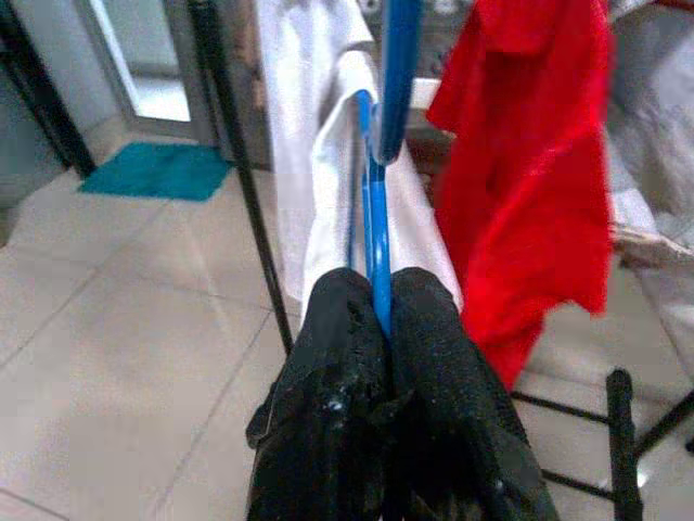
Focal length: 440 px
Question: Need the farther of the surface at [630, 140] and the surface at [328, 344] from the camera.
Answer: The surface at [630, 140], by depth.

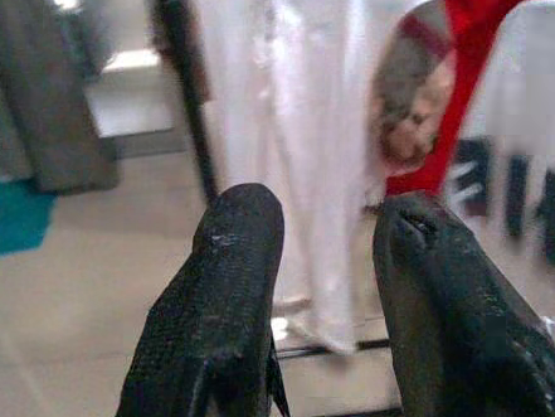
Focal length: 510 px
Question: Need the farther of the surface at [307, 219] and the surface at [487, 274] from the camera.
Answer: The surface at [307, 219], by depth.

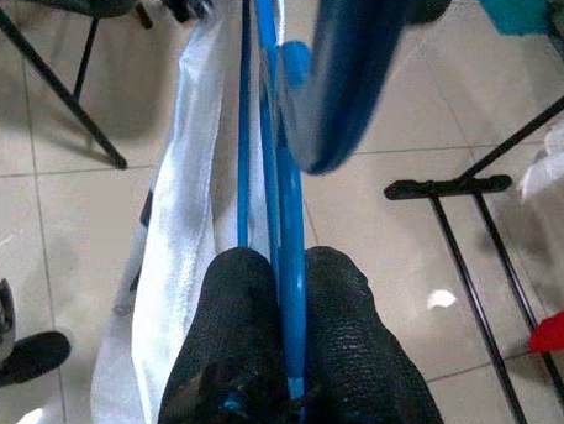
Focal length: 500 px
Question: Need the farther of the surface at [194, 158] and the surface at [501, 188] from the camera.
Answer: The surface at [501, 188], by depth.

